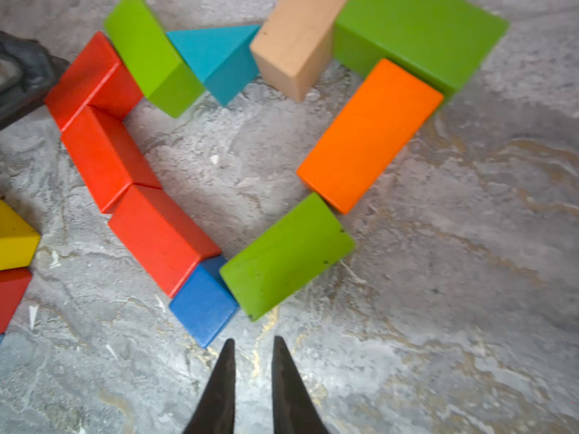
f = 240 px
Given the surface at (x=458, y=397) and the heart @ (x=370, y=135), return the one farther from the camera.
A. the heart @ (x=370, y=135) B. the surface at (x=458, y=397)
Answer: B. the surface at (x=458, y=397)
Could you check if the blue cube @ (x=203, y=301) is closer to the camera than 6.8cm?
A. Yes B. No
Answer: B. No
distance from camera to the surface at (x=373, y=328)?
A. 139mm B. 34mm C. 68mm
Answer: A. 139mm
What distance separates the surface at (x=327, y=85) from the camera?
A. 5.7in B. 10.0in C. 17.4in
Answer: A. 5.7in
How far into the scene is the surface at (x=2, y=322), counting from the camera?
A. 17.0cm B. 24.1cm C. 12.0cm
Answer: A. 17.0cm
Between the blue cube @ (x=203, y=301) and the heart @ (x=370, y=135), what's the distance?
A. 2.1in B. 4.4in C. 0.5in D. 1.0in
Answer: B. 4.4in
